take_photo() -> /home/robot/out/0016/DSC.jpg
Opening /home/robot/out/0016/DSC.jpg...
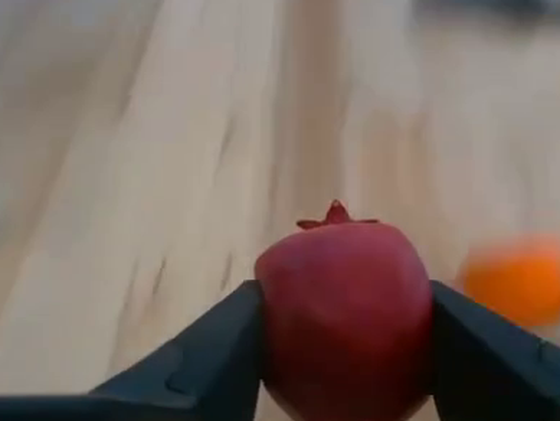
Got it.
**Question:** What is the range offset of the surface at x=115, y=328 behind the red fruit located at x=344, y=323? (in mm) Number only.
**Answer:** 88

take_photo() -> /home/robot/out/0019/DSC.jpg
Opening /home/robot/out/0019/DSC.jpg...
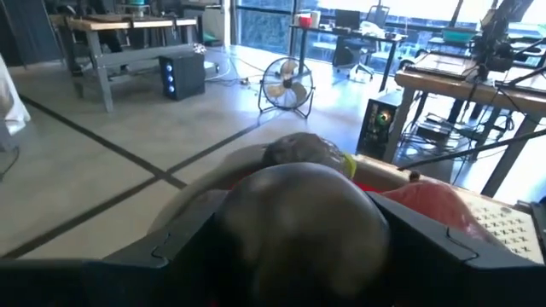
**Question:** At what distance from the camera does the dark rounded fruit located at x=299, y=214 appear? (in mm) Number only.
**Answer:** 74

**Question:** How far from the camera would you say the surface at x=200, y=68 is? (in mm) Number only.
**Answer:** 3182

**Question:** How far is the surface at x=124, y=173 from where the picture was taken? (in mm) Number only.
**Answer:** 1819

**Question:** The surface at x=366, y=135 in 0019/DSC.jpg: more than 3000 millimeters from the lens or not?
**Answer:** no

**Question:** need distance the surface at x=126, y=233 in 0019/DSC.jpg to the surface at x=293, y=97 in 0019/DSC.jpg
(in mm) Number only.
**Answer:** 2097

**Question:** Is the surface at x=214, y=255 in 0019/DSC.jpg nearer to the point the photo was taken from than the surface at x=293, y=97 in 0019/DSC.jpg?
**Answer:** yes

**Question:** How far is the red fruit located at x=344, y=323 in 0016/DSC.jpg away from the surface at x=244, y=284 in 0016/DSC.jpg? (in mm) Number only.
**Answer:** 25

